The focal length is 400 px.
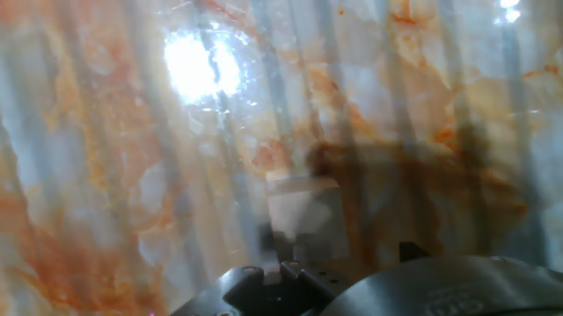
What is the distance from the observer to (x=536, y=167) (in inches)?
12.51

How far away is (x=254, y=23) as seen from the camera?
0.29 m

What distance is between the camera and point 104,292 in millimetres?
310

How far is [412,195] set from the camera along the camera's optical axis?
0.31 m

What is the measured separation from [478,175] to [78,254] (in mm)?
316

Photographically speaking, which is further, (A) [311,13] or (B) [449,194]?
(B) [449,194]

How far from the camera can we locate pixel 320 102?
30.2 centimetres

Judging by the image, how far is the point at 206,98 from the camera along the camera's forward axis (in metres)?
0.30

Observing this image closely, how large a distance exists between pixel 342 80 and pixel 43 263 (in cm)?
26.7

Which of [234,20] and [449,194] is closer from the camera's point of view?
[234,20]

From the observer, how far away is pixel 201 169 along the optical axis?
0.30m

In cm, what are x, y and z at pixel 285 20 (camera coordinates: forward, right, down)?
(29.3, -0.1, -10.3)

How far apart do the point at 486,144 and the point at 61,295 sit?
35.1 centimetres

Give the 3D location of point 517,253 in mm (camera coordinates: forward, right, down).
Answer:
(325, 188, 76)

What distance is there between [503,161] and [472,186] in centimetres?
3.1

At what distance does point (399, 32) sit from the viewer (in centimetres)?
29.9

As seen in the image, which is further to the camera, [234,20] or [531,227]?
[531,227]

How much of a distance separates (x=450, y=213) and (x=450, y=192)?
0.02 m

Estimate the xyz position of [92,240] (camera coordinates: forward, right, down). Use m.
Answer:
(0.304, -0.148, 0.062)

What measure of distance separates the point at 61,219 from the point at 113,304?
0.250ft

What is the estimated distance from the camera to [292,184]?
0.948ft
